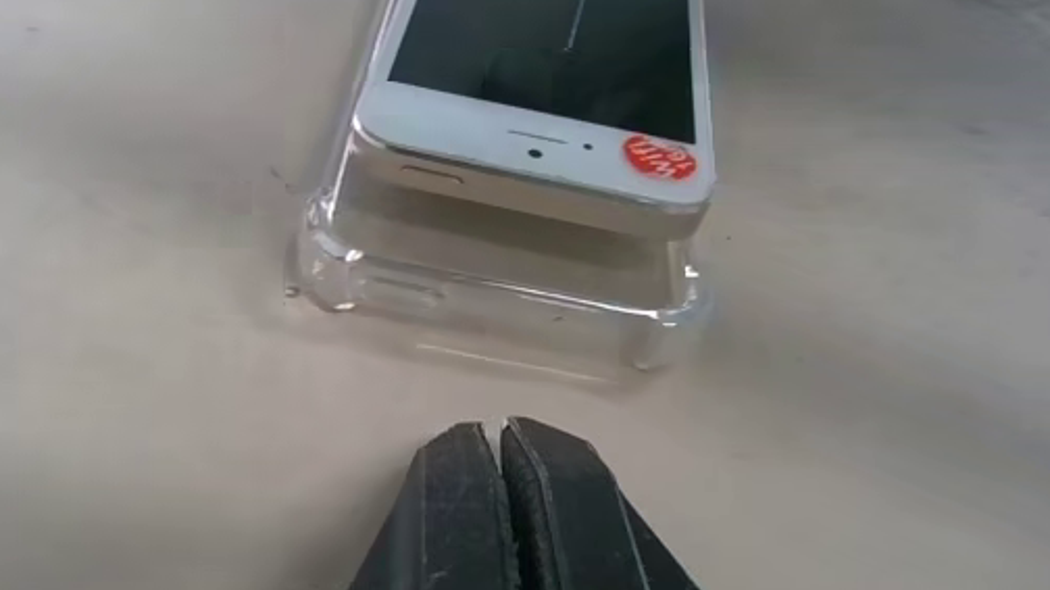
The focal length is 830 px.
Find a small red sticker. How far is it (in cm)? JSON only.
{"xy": [657, 159], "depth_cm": 11.4}
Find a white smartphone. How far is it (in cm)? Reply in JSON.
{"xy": [536, 82], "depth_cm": 12.3}
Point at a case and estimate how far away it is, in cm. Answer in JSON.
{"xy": [486, 280], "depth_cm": 11.5}
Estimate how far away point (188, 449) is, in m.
0.10
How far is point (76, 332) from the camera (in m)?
0.11
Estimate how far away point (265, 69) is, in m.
0.14
